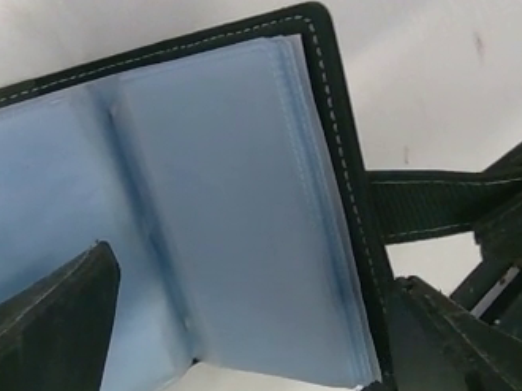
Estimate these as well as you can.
- Range to the card holder at (195, 151)? No need to be exact.
- 164 mm
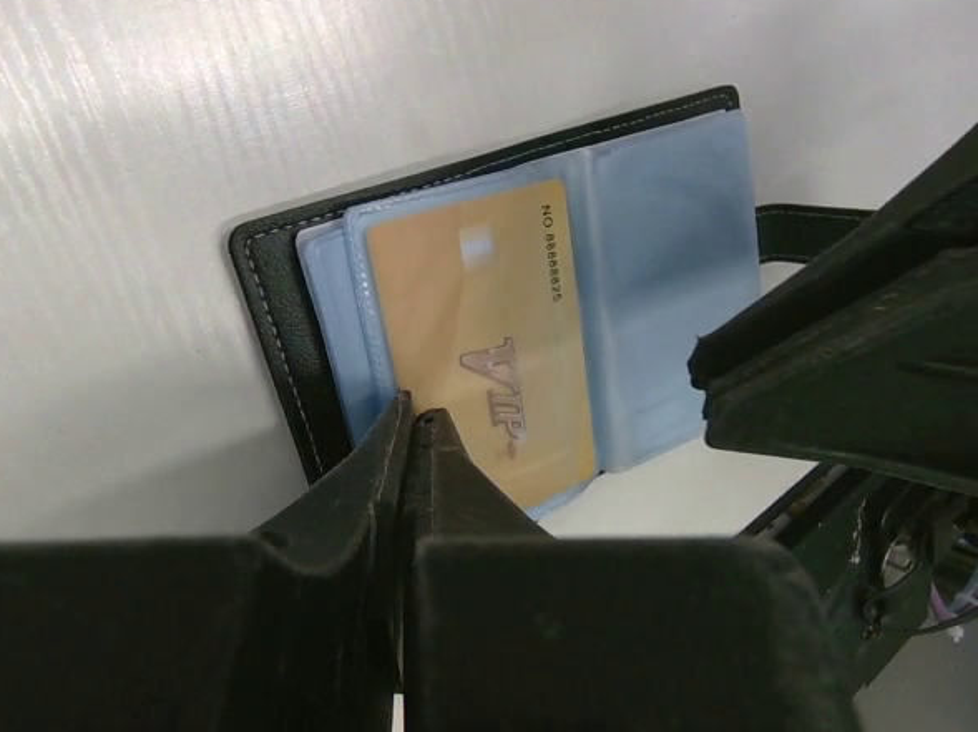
- Range to the gold card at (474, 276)? No need to be exact.
- 153 mm
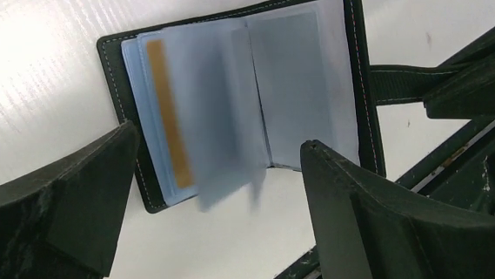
- Range to the card holder at (266, 35)? No need to be exact.
- 185 mm
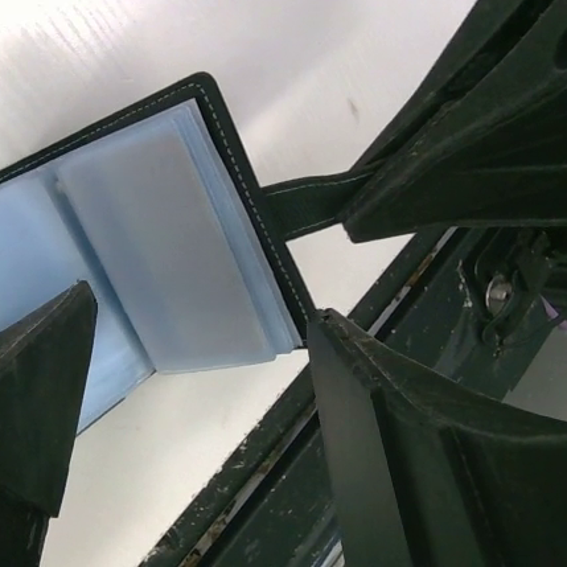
- Range to the card holder at (140, 206)? No need to be exact.
- 170 mm
